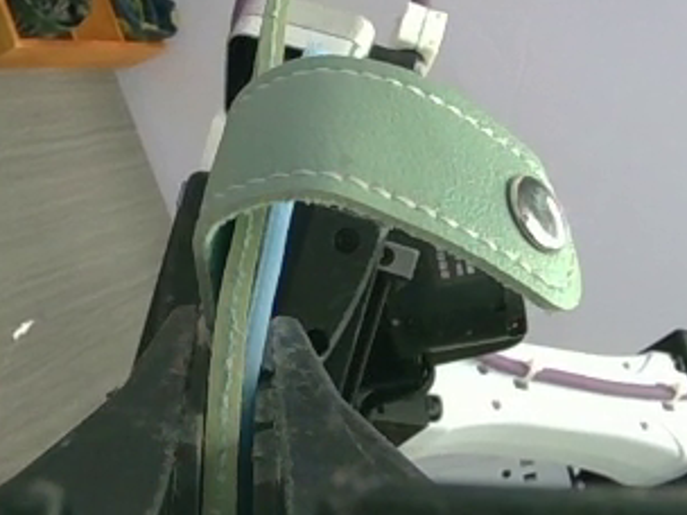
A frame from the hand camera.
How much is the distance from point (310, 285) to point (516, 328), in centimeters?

12.4 cm

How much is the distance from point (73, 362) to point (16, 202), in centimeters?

13.5 cm

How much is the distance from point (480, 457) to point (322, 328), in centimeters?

24.0 cm

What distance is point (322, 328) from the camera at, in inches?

11.1 in

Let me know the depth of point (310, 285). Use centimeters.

28.7 cm

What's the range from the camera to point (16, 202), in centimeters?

75.5 cm

